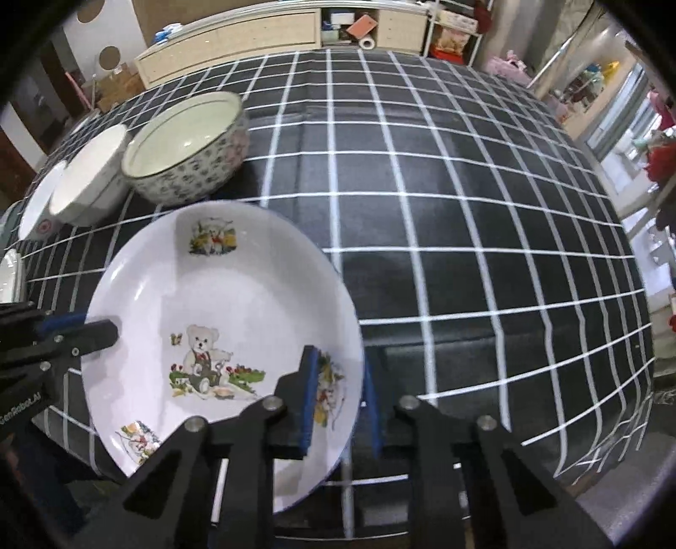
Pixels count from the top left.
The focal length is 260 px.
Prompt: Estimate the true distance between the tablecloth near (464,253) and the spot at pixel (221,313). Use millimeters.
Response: 186 mm

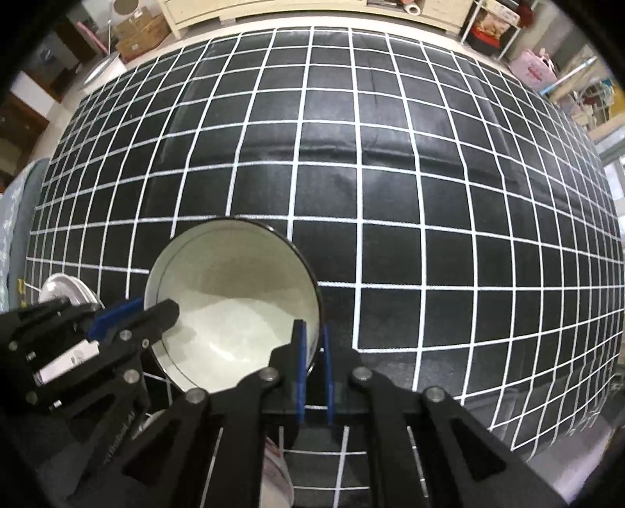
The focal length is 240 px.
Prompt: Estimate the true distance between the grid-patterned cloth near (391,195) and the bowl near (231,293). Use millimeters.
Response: 157 mm

